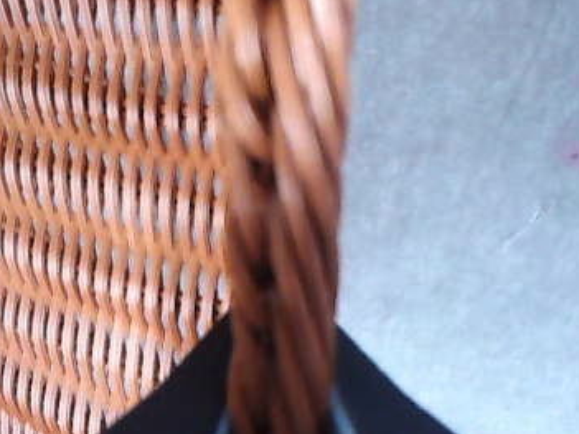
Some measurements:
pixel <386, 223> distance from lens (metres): 0.320
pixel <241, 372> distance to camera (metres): 0.095
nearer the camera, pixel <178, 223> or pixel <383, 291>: pixel <178, 223>
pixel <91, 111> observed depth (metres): 0.179
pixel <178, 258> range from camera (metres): 0.173
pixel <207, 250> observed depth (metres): 0.168
